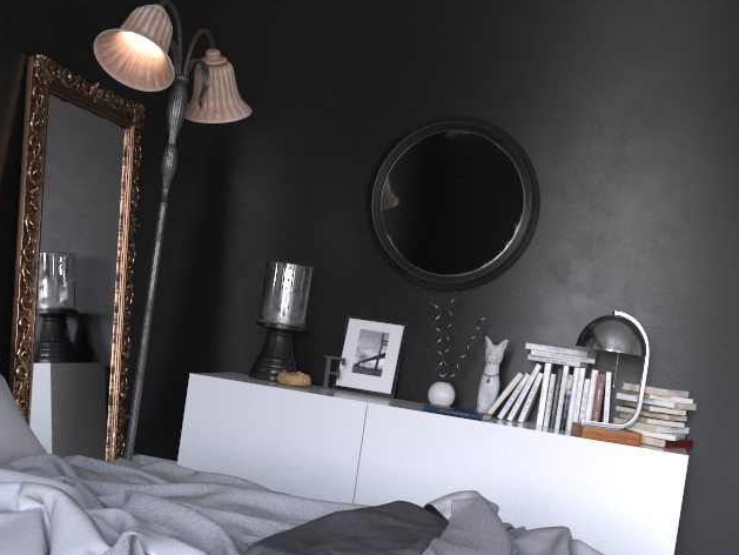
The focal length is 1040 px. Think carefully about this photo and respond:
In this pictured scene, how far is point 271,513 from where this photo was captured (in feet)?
9.65

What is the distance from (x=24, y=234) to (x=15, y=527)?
98.8 inches

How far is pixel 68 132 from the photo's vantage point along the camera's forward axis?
475 cm

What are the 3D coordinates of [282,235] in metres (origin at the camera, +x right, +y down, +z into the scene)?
(-0.48, -0.23, 5.78)

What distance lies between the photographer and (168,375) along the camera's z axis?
232 inches

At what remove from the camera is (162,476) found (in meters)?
3.28

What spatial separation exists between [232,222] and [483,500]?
312 cm

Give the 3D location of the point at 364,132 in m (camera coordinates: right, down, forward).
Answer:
(-0.03, -0.78, 5.71)

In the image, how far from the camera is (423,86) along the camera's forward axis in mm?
5644

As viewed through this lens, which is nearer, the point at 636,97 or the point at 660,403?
the point at 660,403

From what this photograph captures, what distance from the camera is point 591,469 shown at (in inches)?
182

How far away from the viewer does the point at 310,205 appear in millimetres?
5754

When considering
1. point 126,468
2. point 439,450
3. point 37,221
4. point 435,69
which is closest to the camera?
point 126,468

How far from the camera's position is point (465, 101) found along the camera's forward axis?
558 centimetres

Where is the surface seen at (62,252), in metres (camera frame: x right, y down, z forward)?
(-1.39, -0.11, 4.73)

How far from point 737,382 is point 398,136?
7.03ft

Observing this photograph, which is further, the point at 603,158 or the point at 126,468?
the point at 603,158

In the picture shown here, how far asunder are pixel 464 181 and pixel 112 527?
3.46 m

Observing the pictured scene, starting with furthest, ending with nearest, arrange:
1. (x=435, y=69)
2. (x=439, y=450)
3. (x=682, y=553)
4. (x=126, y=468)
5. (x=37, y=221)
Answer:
(x=435, y=69), (x=682, y=553), (x=439, y=450), (x=37, y=221), (x=126, y=468)

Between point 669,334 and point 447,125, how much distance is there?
1.57 meters

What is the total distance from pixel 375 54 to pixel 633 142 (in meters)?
1.46

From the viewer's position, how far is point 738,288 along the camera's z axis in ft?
16.9

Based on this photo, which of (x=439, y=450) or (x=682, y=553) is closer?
(x=439, y=450)
